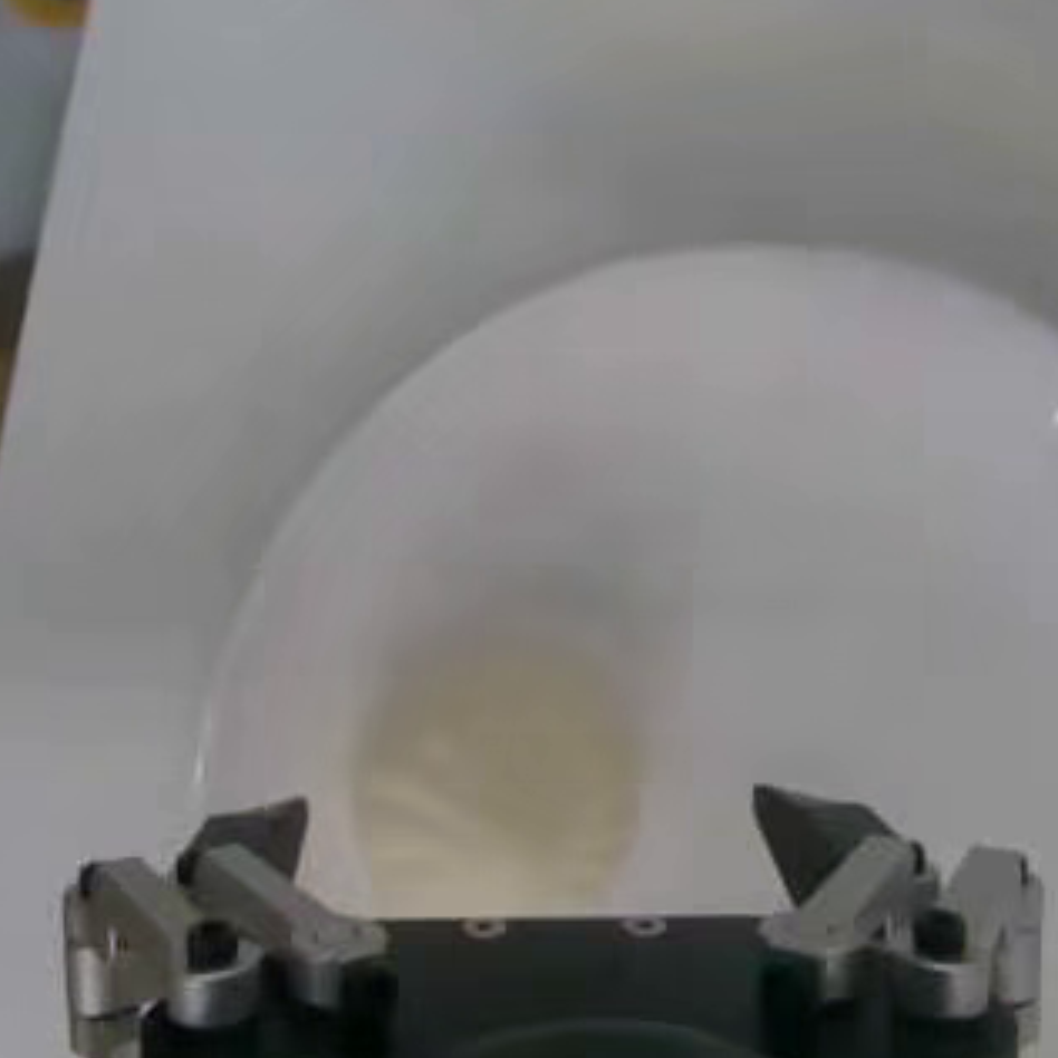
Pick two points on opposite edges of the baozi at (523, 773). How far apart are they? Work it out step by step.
True span ≈ 8.1 cm
Edge pixels: (356, 773), (641, 773)
Span in the image = 641 - 356 = 285 px
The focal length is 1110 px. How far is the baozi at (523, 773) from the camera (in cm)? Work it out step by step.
Distance from the camera = focal length · true span / span in the image = 1110 · 8.1 / 285 = 31.5 cm
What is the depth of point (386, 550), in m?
0.30
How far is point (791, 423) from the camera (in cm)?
31.1
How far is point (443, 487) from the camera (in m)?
0.30
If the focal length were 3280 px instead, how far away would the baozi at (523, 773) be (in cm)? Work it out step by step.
Distance from the camera = focal length · true span / span in the image = 3280 · 8.1 / 285 = 93.2 cm
